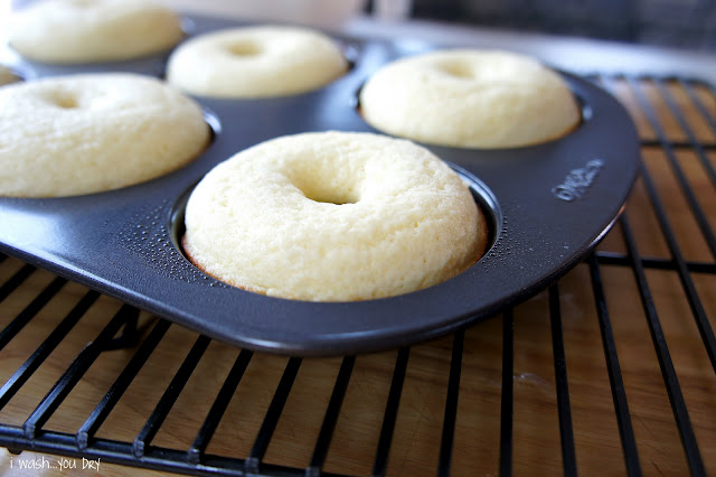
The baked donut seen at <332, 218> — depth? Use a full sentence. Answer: The baked donut seen at <332, 218> lies at roughly 22.6 centimetres from the camera.
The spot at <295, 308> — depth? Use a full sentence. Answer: The spot at <295, 308> lies at roughly 20.5 centimetres from the camera.
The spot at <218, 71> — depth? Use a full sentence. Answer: The spot at <218, 71> lies at roughly 33.1 centimetres from the camera.
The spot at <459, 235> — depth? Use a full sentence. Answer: The spot at <459, 235> lies at roughly 23.4 centimetres from the camera.
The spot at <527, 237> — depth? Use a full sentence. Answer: The spot at <527, 237> lies at roughly 23.6 centimetres from the camera.
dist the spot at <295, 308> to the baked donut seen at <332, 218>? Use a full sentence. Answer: Measured in 3D, the distance from the spot at <295, 308> to the baked donut seen at <332, 218> is 3.1 centimetres.
